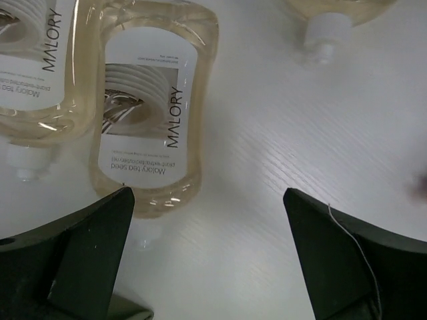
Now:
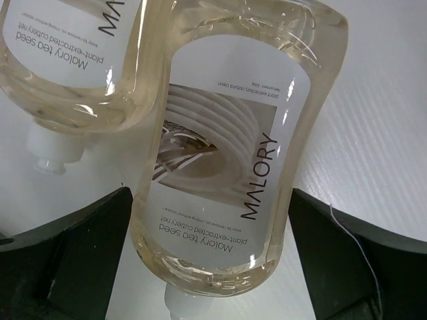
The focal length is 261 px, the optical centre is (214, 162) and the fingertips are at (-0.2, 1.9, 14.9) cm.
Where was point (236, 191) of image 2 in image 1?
[160, 129]
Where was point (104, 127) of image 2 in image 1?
[62, 135]
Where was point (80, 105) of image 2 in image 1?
[40, 122]
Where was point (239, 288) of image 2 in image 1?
[176, 205]
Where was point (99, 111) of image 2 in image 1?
[54, 123]
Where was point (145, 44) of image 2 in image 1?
[77, 73]
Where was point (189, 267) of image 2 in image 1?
[137, 192]
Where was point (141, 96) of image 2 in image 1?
[82, 109]
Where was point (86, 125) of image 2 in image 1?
[46, 135]
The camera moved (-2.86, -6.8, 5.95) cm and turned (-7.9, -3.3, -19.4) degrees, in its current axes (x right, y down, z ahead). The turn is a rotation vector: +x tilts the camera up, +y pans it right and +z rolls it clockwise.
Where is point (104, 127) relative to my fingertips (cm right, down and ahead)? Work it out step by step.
In image 1: (62, 135)
Lens distortion: small
Without the rotation = (62, 135) rotated by (7.9, 3.3, 19.4) degrees = (100, 53)
Shift in y = 53 - 127 = -74 px
Pixels from centre = 53 - 162 = -109 px
Depth = (focal length · move down - pixels from centre · move ahead) / shift = (261 · (-6.8) - (-109) · 5.95) / (-74) = (-1774.8 - (-648.55)) / (-74) = -1126.25 / (-74) = 15.2 cm
Right of the camera = (x - centre x) · depth / focal length = (104 - 214) · 15.2 / 261 = -6.4 cm
Down from the camera = (y - centre y) · depth / focal length = (127 - 162) · 15.2 / 261 = -2.0 cm
Offset = (right, down, depth) - fingertips = (-6.4, -2.0, 15.2) - (-0.2, 1.9, 14.9) = (-6.2, -3.9, 0.3) cm
Is that point where the fingertips would close? no
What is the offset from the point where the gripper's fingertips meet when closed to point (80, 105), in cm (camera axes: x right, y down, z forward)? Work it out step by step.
In image 1: (40, 122)
Lens distortion: small
Without the rotation = (40, 122) rotated by (7.9, 3.3, 19.4) degrees = (82, 32)
Shift in y = 32 - 105 = -73 px
Pixels from centre = 32 - 162 = -130 px
Depth = (focal length · move down - pixels from centre · move ahead) / shift = (261 · (-6.8) - (-130) · 5.95) / (-73) = (-1774.8 - (-773.5)) / (-73) = -1001.3 / (-73) = 13.7 cm
Right of the camera = (x - centre x) · depth / focal length = (80 - 214) · 13.7 / 261 = -7.0 cm
Down from the camera = (y - centre y) · depth / focal length = (105 - 162) · 13.7 / 261 = -3.0 cm
Offset = (right, down, depth) - fingertips = (-7.0, -3.0, 13.7) - (-0.2, 1.9, 14.9) = (-6.8, -4.9, -1.2) cm
Is that point where the fingertips would close? no
